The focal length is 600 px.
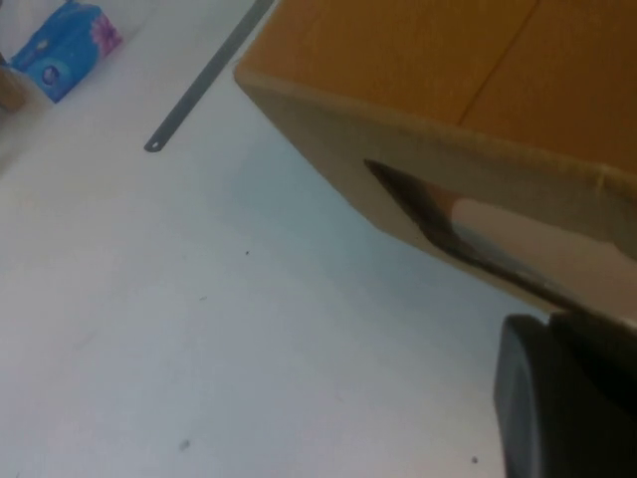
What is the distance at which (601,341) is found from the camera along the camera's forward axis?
9.4 centimetres

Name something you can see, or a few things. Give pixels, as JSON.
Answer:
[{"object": "blue tissue pack", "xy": [69, 51]}, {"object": "metal strip", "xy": [204, 75]}]

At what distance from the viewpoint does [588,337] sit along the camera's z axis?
0.10 metres
